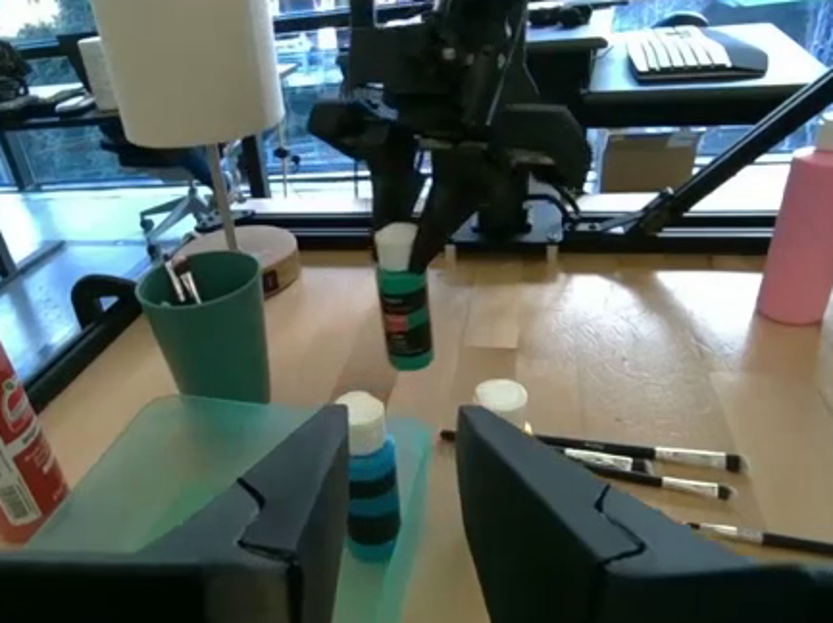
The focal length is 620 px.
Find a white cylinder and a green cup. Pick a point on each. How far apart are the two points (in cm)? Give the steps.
White cylinder: at (185, 22), depth ≈ 51.5 cm
Green cup: at (210, 335), depth ≈ 40.5 cm
Offset across the image ≈ 26.3 cm
Depth offset = 51.5 - 40.5 = 11.0 cm
Straight-line distance = √(offset across the image² + depth offset²) = √(26.3² + 11.0²) = 28.5 cm
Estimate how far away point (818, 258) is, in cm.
47.8
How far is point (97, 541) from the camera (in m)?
0.373
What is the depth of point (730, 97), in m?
0.910
